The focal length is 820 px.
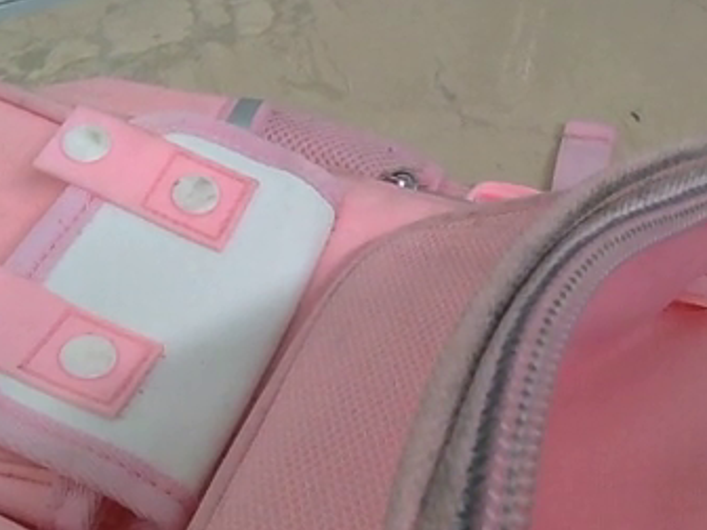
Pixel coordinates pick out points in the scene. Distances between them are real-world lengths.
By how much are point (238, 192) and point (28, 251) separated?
5.7 cm

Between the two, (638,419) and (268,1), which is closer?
(638,419)

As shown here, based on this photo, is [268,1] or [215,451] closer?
[215,451]

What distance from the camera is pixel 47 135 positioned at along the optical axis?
24.6cm

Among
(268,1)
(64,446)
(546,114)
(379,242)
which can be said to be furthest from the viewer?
(268,1)

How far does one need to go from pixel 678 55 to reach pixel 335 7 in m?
0.207

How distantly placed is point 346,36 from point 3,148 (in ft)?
0.870

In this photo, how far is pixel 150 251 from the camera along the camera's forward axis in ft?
0.728

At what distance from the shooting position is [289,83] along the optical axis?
17.13 inches

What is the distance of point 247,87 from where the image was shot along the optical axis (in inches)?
16.88

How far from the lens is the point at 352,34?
0.476 metres

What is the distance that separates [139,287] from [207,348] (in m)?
0.025

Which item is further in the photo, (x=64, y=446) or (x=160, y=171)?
(x=160, y=171)

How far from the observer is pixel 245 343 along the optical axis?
0.679 feet

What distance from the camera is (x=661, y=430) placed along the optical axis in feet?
0.658

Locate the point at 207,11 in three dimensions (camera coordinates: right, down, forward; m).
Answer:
(-0.081, -0.141, 0.480)

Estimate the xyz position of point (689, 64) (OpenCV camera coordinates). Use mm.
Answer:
(200, -120, 487)

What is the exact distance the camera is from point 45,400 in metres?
0.193

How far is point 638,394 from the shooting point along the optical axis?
20.4 cm

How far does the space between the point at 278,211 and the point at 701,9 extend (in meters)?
0.426

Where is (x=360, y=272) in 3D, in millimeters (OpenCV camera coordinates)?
(2, 2, 213)

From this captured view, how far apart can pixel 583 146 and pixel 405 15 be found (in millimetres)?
147

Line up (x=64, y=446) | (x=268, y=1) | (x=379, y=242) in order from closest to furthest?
1. (x=64, y=446)
2. (x=379, y=242)
3. (x=268, y=1)
